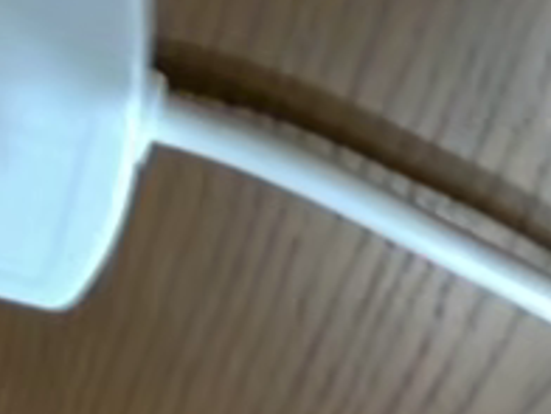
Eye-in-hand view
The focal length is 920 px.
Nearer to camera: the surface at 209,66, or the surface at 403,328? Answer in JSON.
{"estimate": "surface at 209,66"}
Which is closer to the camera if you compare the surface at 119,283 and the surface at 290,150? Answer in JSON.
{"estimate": "surface at 290,150"}
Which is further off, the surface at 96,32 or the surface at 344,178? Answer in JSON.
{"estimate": "surface at 344,178"}
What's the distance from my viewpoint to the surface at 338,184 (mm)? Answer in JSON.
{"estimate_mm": 156}
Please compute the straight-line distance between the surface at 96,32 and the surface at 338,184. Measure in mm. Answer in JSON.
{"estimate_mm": 49}
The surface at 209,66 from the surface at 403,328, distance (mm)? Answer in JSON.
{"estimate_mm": 68}
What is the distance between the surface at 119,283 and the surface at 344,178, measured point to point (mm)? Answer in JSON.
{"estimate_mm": 51}
